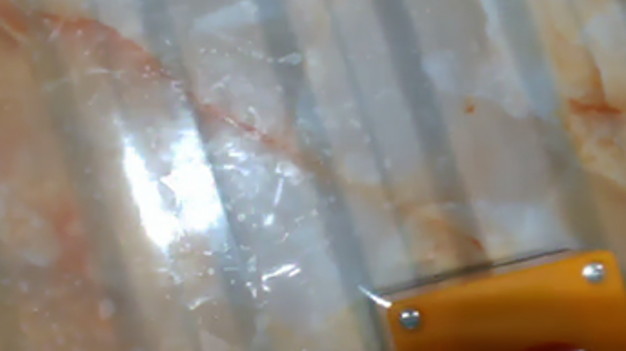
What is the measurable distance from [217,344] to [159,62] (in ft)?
0.371

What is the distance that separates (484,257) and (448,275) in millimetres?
16

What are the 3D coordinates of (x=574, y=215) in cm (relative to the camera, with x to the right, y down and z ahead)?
(10.0, 1.6, 32.3)

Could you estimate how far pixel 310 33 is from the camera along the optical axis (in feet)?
1.072

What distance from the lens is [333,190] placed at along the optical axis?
12.65 inches

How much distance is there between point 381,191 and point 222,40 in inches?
3.39

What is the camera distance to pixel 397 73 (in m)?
0.326

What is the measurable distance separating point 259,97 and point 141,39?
0.172 ft

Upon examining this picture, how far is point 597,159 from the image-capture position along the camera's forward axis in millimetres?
325

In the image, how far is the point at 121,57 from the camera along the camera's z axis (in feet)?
1.061

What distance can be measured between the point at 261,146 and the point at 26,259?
4.01 inches

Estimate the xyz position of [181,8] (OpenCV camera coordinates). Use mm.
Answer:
(-52, -66, 326)

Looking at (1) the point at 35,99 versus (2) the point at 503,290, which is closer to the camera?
(2) the point at 503,290

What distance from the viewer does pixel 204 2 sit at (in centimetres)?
32.7

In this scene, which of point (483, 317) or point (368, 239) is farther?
point (368, 239)

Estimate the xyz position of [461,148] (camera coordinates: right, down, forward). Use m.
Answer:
(0.058, -0.011, 0.324)

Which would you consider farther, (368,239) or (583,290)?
(368,239)

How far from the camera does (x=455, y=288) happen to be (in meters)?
0.257

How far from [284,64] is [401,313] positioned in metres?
0.118

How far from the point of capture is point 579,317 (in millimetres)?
256

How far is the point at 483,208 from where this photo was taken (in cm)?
32.3
